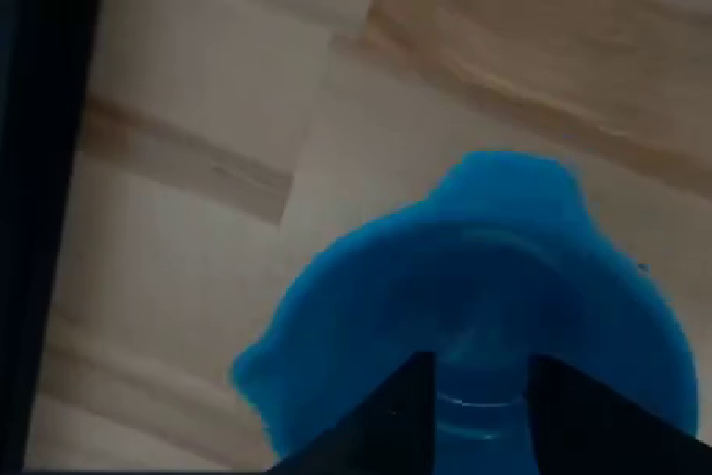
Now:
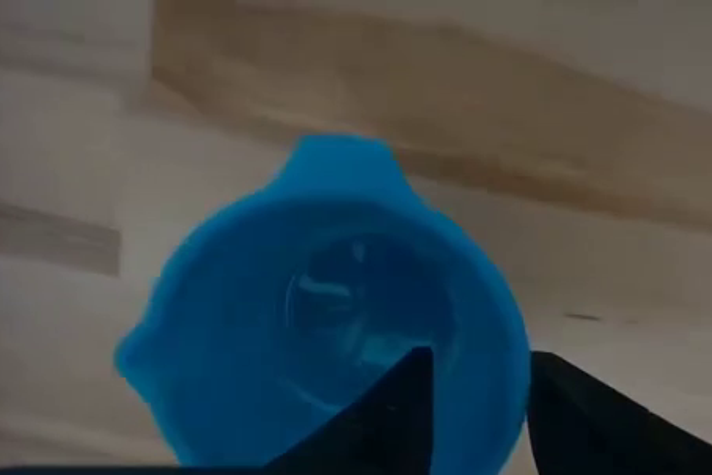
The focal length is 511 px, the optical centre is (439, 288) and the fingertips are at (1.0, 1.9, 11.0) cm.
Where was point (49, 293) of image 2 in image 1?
[201, 231]
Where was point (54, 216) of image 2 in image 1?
[226, 150]
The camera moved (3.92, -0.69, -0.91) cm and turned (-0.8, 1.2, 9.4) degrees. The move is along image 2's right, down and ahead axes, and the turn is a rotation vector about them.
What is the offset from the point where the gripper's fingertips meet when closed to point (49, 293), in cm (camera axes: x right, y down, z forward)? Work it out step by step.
Match in image 1: (201, 231)
Lens distortion: small
With the camera's turn undone = (201, 231) rotated by (0.8, -1.2, -9.4) degrees = (181, 264)
Parallax in x = 181 - 49 = 132 px
Pixels from centre = 181 - 439 = -258 px
Depth = (focal length · move right - pixels from centre · move ahead) / parallax = (511 · 3.92 - (-258) · (-0.91)) / 132 = (2003.12 - 234.78) / 132 = 1768.34 / 132 = 13.4 cm
Right of the camera ≈ -10.4 cm
Down from the camera ≈ 0.1 cm
From the fingertips = (right, down, depth) - fingertips = (-10.4, 0.1, 13.4) - (1.0, 1.9, 11.0) = (-11.4, -1.8, 2.4) cm
Between the fingers? no
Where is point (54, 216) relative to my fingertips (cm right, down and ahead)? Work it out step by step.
Match in image 1: (226, 150)
Lens distortion: small
With the camera's turn undone = (226, 150) rotated by (0.8, -1.2, -9.4) degrees = (192, 179)
Parallax in x = 192 - 54 = 138 px
Pixels from centre = 192 - 439 = -247 px
Depth = (focal length · move right - pixels from centre · move ahead) / parallax = (511 · 3.92 - (-247) · (-0.91)) / 138 = (2003.12 - 224.77) / 138 = 1778.35 / 138 = 12.9 cm
Right of the camera ≈ -9.9 cm
Down from the camera ≈ -1.8 cm
From the fingertips = (right, down, depth) - fingertips = (-9.9, -1.8, 12.9) - (1.0, 1.9, 11.0) = (-10.9, -3.7, 1.9) cm
Between the fingers? no
